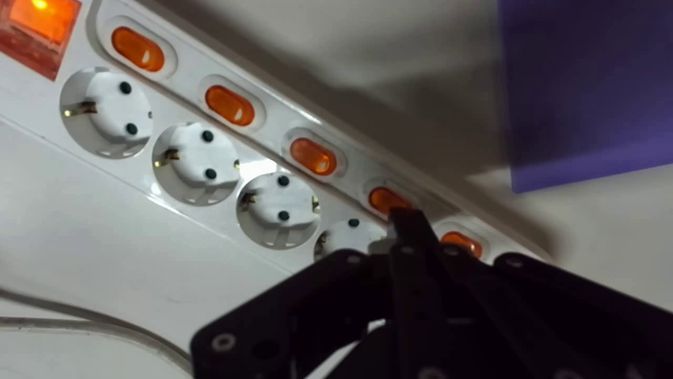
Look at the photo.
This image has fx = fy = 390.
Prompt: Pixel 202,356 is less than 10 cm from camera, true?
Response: Yes

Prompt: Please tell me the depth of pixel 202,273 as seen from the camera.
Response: 23.9 cm

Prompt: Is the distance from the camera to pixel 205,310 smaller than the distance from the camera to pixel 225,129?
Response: No

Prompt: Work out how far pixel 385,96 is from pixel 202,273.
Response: 15.3 cm

